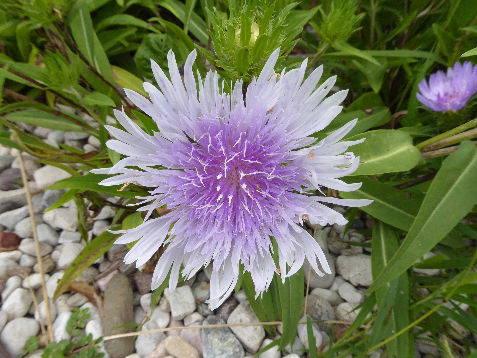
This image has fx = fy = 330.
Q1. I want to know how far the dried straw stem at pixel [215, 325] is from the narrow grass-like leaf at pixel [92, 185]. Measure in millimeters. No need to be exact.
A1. 64 mm

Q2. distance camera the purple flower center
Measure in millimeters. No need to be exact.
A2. 88 mm

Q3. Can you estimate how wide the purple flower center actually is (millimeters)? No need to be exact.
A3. 35 mm

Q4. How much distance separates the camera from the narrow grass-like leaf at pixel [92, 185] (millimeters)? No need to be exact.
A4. 102 mm

